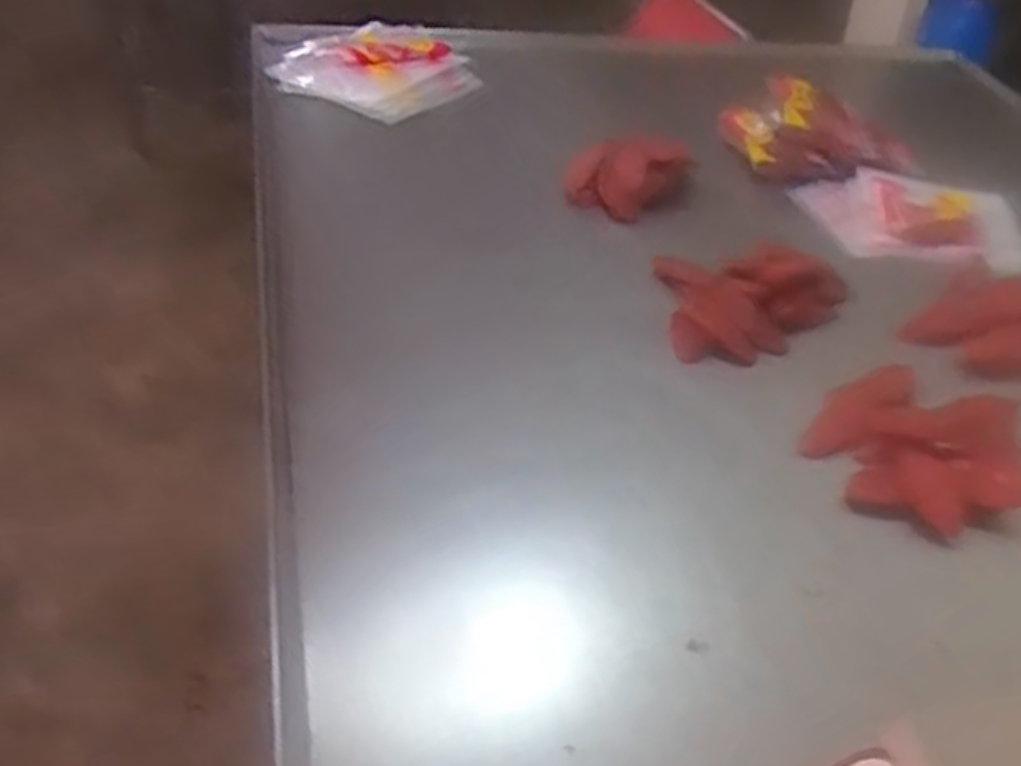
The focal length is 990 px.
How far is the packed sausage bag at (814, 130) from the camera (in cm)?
117.5
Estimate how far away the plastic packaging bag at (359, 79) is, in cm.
126.0
